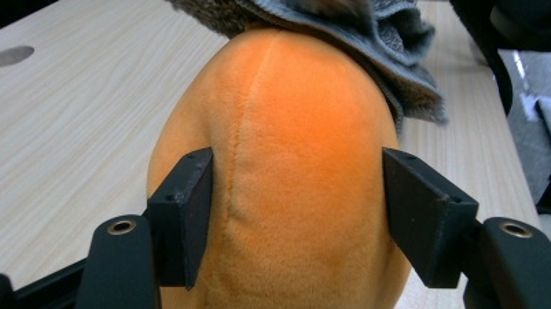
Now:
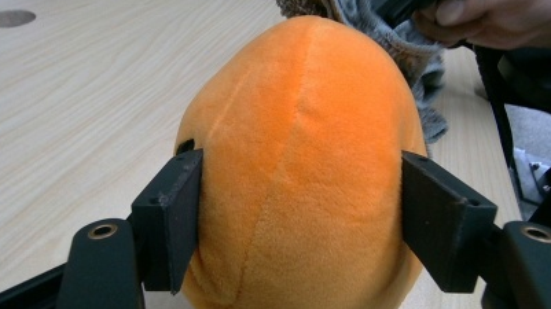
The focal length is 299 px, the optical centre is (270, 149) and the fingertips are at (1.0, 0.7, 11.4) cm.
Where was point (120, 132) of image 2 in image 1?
[120, 146]
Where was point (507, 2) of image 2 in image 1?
out of view
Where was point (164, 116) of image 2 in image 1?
[159, 124]
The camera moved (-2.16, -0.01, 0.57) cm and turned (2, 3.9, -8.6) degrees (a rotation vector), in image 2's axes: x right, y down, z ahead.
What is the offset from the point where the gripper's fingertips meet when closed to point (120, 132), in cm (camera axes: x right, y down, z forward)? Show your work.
Match in image 1: (120, 146)
Lens distortion: small
Without the rotation = (120, 146) rotated by (-2, -3.9, 8.6) degrees = (95, 132)
Parallax in x = 95 − 120 = -25 px
Pixels from centre = 95 − 270 = -175 px
Depth = (focal length × move right − pixels from centre × move ahead) / parallax = (299 × (-2.16) − (-175) × 0.57) / (-25) = (-645.84 − (-99.75)) / (-25) = -546.09 / (-25) = 21.8 cm
Right of the camera = (x − centre x) × depth / focal length = (120 − 270) × 21.8 / 299 = -10.9 cm
Down from the camera = (y − centre y) × depth / focal length = (132 − 149) × 21.8 / 299 = -1.2 cm
From the fingertips = (right, down, depth) − fingertips = (-10.9, -1.2, 21.8) − (1.0, 0.7, 11.4) = (-11.9, -1.9, 10.4) cm
Between the fingers? no
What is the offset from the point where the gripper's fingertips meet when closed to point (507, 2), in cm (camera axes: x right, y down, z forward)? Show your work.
Match in image 1: out of view, so can't triangulate
Estimated depth ≈ 19.2 cm
Right of the camera ≈ 15.4 cm
Down from the camera ≈ -9.6 cm
From the fingertips = (right, down, depth) − fingertips = (15.4, -9.6, 19.2) − (1.0, 0.7, 11.4) = (14.4, -10.3, 7.8) cm
Between the fingers? no
